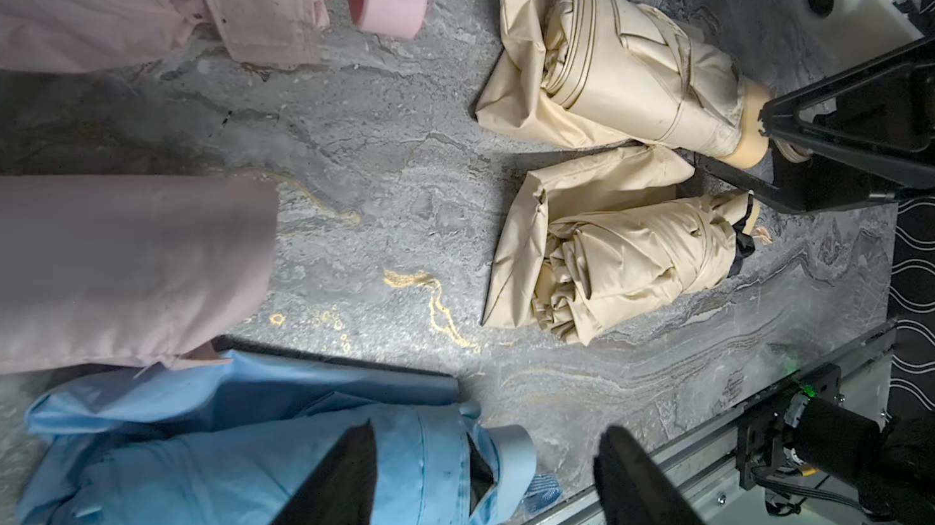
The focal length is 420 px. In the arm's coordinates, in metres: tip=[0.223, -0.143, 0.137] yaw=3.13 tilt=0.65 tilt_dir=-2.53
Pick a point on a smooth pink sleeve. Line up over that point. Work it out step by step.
Smooth pink sleeve: pixel (76, 276)
Going straight down, the gripper lands at: (349, 302)
Error right in the image ~ -0.083 m
Error up in the image ~ 0.033 m
Image right, in the arm's axes = (cos(yaw), sin(yaw)) = (cos(3.13), sin(3.13)) = (-1.000, 0.012)
Image up, in the arm's axes = (-sin(yaw), cos(yaw)) = (-0.012, -1.000)
Move = error right * image right + error up * image up = -0.083 * (-1.000, 0.012) + 0.033 * (-0.012, -1.000) = (0.083, -0.034) m
Goal = tip + move = (0.223, -0.143) + (0.083, -0.034) = (0.306, -0.177) m
Length of the move = sqrt(0.083**2 + (-0.034)**2) = 0.090 m
Lined up before the move (within 0.02 m)? 0.090 >= 0.02, so no
